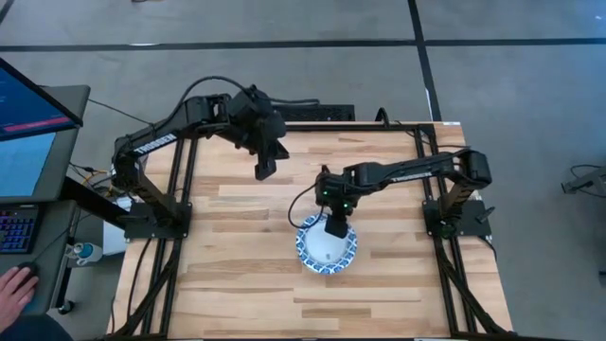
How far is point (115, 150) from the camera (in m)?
0.616
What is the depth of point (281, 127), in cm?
65.1
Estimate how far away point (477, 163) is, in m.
0.675
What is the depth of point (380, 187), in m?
0.742
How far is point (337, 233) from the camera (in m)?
0.829
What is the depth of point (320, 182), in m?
0.795
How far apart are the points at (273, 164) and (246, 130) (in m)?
0.093
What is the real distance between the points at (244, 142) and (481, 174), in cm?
52.5
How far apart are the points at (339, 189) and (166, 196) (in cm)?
51.5
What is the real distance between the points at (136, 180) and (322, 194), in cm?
47.2
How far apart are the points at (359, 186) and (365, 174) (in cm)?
3.2
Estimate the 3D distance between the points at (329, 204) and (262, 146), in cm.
27.4
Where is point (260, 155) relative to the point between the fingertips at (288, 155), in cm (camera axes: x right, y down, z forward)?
-5.9, 0.4, -8.4
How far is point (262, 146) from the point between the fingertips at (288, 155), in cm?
10.3
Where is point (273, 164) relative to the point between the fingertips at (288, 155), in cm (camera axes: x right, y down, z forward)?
-2.7, 2.4, -11.6
